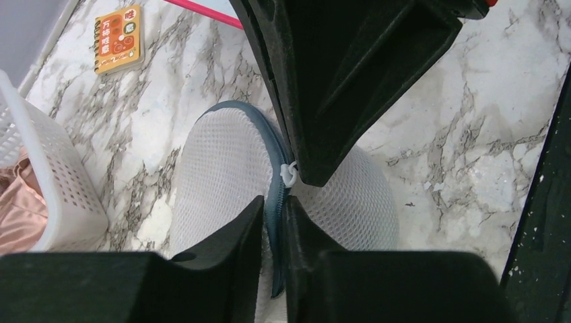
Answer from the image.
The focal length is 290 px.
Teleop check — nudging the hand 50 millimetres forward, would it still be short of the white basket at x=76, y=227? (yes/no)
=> Yes
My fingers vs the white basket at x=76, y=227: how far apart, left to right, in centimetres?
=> It comes to 22.1 centimetres left.
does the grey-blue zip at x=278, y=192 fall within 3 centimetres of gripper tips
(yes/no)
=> Yes
